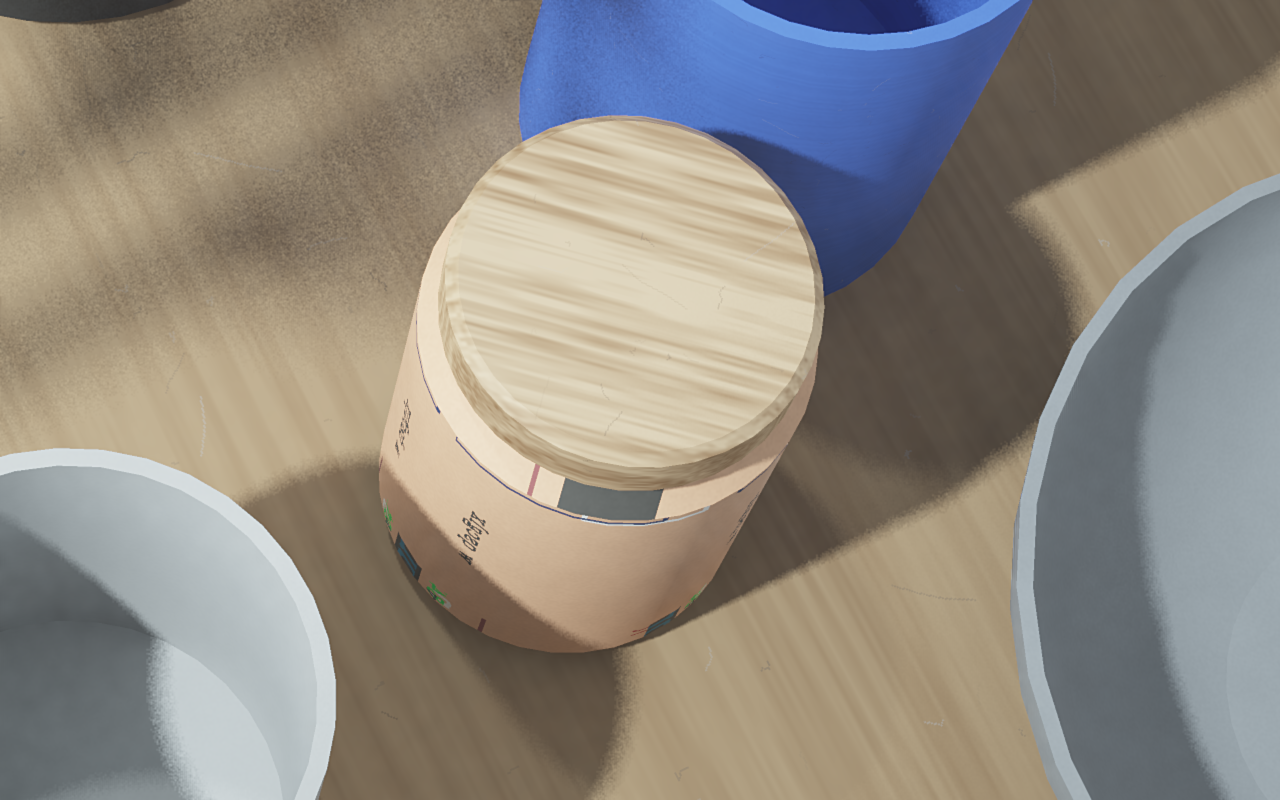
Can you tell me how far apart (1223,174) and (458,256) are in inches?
8.29

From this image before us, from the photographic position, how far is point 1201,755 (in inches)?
25.18

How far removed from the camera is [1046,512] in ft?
2.031

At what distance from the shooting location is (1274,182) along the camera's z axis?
629 mm

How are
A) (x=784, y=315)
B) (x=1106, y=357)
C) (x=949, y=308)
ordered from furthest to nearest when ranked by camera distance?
(x=949, y=308) → (x=1106, y=357) → (x=784, y=315)

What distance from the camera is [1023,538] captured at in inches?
23.36

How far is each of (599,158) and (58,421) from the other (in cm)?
13.4

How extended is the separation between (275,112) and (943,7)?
0.441ft

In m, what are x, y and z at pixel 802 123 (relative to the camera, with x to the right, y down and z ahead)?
(0.029, -0.049, 0.587)

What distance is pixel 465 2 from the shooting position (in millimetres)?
681

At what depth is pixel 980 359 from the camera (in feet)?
2.196

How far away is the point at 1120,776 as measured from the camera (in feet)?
2.047

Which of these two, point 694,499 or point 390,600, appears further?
point 390,600

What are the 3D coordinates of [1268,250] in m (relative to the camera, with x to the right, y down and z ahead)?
(0.122, -0.029, 0.645)

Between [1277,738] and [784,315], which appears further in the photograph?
[1277,738]

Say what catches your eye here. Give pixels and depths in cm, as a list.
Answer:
- jar (598, 381): 54.5 cm

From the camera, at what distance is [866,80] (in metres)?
0.573

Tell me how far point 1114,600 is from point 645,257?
13.9 cm
